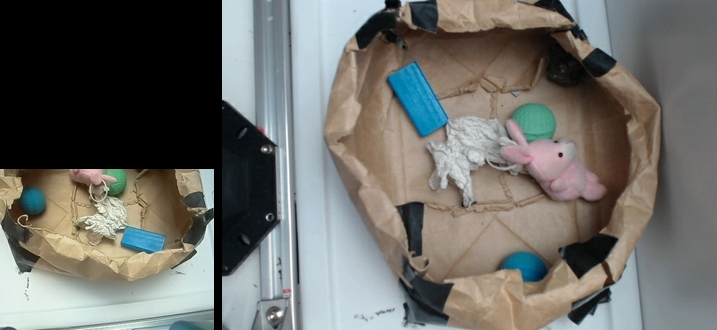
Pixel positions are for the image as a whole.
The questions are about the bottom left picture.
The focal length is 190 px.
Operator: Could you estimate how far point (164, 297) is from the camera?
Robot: 29.2 cm
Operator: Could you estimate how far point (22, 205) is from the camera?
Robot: 28.3 cm
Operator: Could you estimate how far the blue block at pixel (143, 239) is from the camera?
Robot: 29.0 cm
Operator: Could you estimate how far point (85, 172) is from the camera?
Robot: 27.3 cm
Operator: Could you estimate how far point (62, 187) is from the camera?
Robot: 31.7 cm
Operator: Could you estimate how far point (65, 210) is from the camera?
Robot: 31.0 cm
